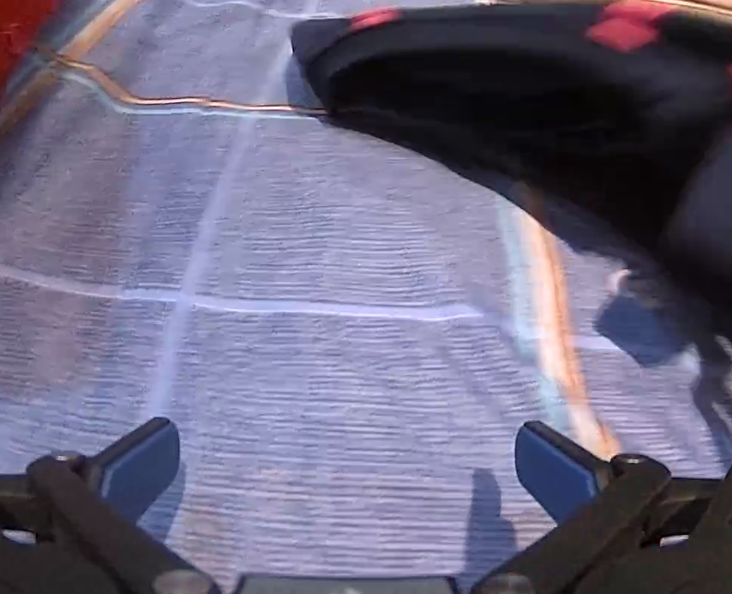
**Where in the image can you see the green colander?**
no green colander in view

